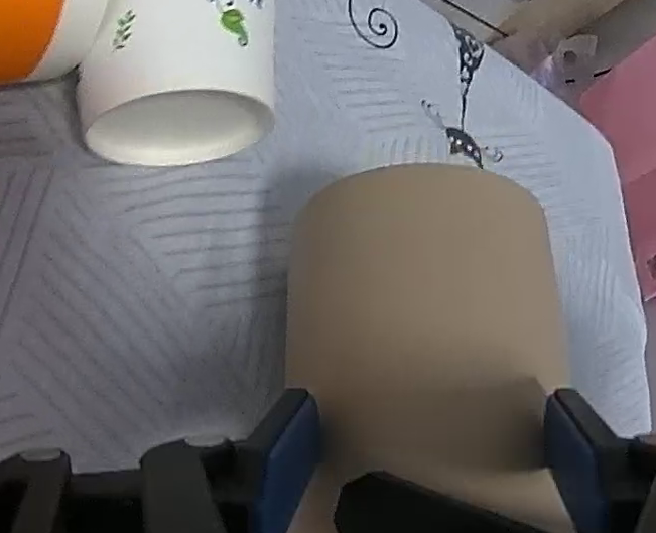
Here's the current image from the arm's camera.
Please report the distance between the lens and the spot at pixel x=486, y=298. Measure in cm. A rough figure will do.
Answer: About 17 centimetres from the camera.
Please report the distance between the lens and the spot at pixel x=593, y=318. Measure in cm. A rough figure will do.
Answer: About 33 centimetres from the camera.
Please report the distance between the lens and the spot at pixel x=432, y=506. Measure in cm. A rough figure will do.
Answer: About 14 centimetres from the camera.
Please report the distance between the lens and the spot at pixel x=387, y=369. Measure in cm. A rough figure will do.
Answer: About 16 centimetres from the camera.
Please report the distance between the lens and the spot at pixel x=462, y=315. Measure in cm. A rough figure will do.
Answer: About 16 centimetres from the camera.
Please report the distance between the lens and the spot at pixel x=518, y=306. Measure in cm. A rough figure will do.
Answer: About 17 centimetres from the camera.
